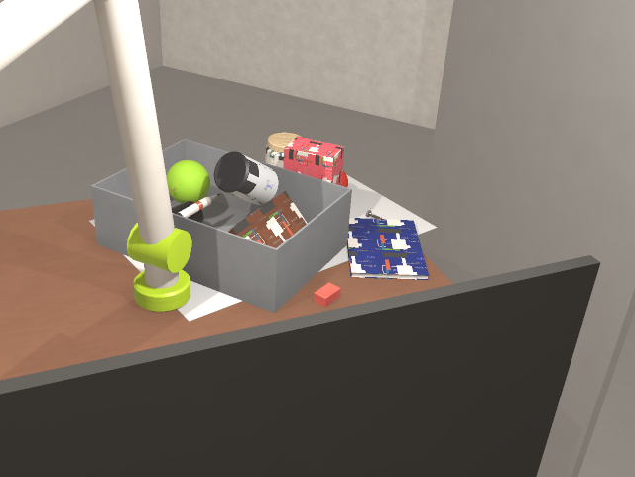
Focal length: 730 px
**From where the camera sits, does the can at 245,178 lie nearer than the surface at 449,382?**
no

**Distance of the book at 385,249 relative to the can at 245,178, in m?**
0.30 m

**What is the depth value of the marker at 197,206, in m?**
1.33 m

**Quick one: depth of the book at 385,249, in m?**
1.36 m

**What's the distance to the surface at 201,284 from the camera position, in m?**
1.25 m

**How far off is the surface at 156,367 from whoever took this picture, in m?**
0.75 m

